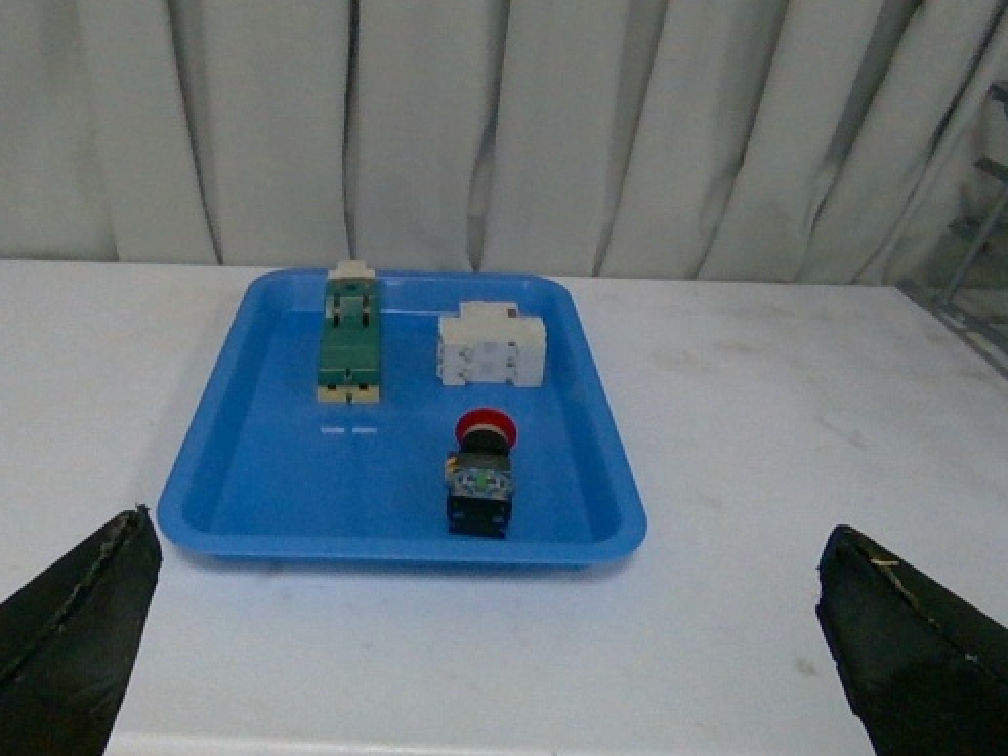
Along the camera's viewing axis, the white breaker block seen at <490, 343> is 58 cm out.
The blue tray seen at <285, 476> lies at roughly 50 cm from the camera.
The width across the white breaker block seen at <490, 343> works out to 7 cm.
